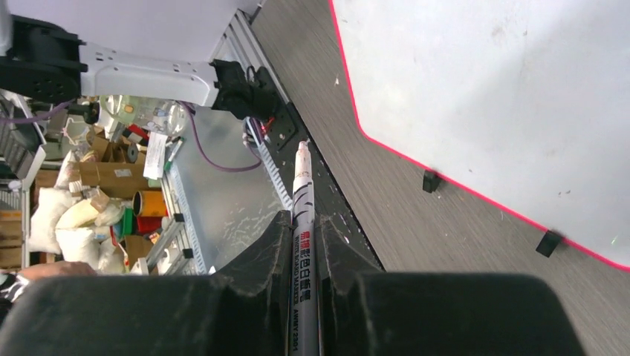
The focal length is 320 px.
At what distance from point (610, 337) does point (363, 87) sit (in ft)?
1.19

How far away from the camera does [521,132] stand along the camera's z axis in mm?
272

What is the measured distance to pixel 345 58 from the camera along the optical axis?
405 millimetres

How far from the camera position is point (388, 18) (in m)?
0.31

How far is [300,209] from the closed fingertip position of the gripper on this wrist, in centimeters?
0.8

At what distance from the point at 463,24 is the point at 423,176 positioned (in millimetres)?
193

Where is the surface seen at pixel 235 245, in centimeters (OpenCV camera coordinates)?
(-17.5, 14.8, 74.3)

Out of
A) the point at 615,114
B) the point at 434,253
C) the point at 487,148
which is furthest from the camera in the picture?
the point at 434,253

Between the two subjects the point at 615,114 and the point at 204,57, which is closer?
the point at 615,114

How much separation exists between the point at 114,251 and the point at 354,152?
10.476ft

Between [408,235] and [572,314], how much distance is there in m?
0.19

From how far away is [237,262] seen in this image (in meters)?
0.09

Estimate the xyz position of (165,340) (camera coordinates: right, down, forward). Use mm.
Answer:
(-14, 15, 31)

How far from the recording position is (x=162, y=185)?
1.06m

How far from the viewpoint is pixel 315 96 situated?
59.7 cm

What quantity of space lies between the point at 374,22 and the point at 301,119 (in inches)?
12.11

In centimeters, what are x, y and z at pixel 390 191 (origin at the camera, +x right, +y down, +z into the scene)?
(11.7, 1.4, 47.5)

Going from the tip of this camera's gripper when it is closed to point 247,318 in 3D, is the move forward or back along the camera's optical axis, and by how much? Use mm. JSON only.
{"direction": "back", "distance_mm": 100}

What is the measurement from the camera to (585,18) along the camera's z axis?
18.9cm

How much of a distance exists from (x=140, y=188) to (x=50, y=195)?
1001mm

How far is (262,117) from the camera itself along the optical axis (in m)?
0.65

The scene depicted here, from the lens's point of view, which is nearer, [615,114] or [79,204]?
[615,114]

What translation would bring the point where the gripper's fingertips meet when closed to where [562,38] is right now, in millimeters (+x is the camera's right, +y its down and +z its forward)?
(165, -111, 56)

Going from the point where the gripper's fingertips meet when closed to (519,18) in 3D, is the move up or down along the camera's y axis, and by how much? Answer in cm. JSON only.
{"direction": "up", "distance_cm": 13.0}

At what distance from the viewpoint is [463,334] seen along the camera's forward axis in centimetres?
3.1

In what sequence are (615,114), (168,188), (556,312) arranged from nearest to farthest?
1. (556,312)
2. (615,114)
3. (168,188)
